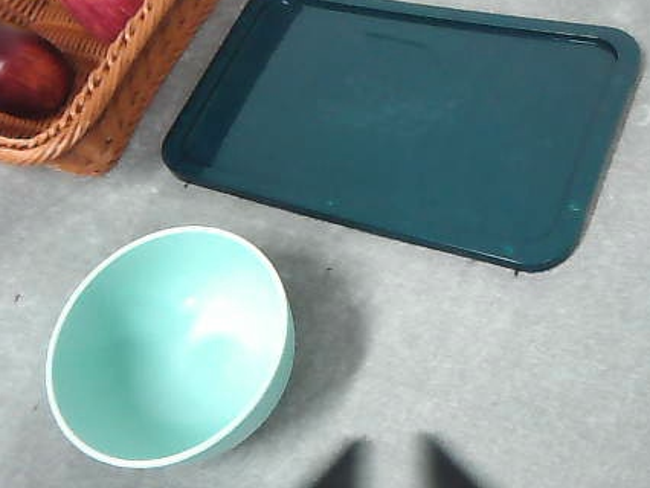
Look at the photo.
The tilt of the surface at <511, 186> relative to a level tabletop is 1°.
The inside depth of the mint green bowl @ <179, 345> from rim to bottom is 4.8 centimeters.
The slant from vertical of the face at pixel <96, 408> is 27°.
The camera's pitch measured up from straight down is 34°.
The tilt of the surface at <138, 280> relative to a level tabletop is 68°.
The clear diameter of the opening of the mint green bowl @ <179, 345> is 11.3 centimeters.
